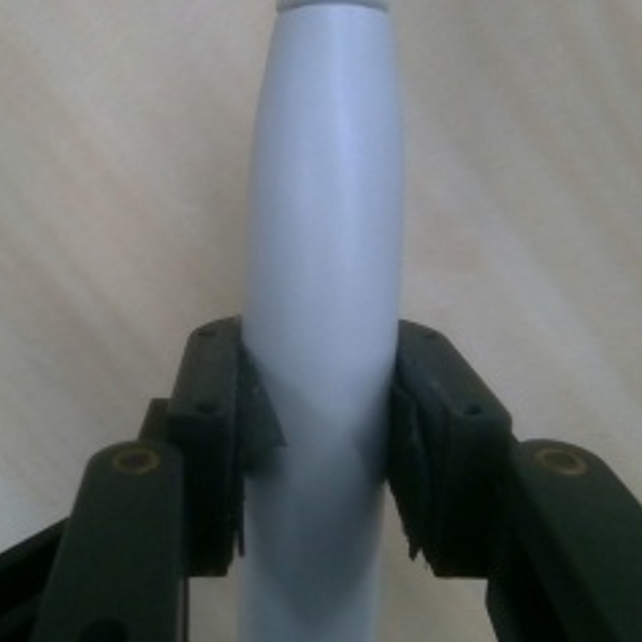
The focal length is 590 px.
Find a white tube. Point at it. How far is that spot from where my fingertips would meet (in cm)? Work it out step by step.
Where the fingertips would meet: at (302, 359), depth ≈ 11.2 cm
White tube: at (323, 280), depth ≈ 8.4 cm
Forward = object depth - fingertip depth = 8.4 - 11.2 = -2.8 cm
Right of the fingertips ≈ 0.1 cm
Down from the fingertips ≈ -1.3 cm
Straight-line distance = sqrt(forward^2 + right^2 + down^2) = sqrt((-2.8)^2 + 0.1^2 + (-1.3)^2) = 3.1 cm
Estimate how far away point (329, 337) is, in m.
0.085
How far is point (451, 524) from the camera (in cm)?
7.5
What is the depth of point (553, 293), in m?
0.150
